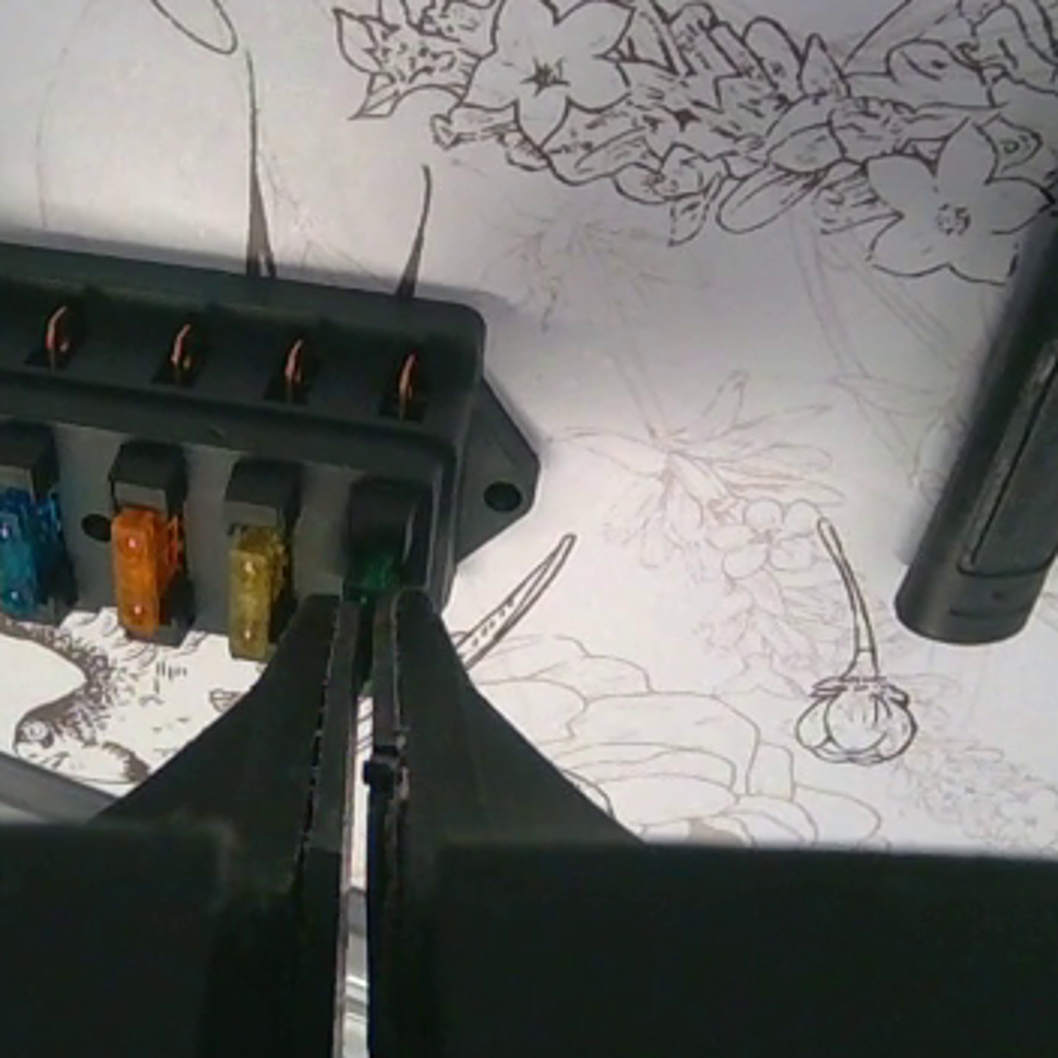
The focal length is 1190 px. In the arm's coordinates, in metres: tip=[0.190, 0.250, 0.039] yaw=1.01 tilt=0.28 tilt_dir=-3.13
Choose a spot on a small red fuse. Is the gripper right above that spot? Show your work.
Small red fuse: pixel (145, 536)
Where the gripper would land: (381, 447)
Offset right in the picture ≈ -0.025 m
Offset up in the picture ≈ 0.009 m (measured parallel to the ground, though from here the point appears below the landing spot)
Picture right, in the arm's axes = (cos(yaw), sin(yaw)) = (cos(1.01), sin(1.01)) = (0.532, 0.847)
Picture up, in the arm's axes = (-sin(yaw), cos(yaw)) = (-0.847, 0.532)
Move = offset right × picture right + offset up × picture up = -0.025 × (0.532, 0.847) + 0.009 × (-0.847, 0.532) = (-0.021, -0.016) m
Target = tip + move = (0.190, 0.250) + (-0.021, -0.016) = (0.169, 0.234) m
Distance to move = √((-0.021)² + (-0.016)²) = 0.026 m
Lined up (within 0.02 m)? 0.026 ≥ 0.02, so no
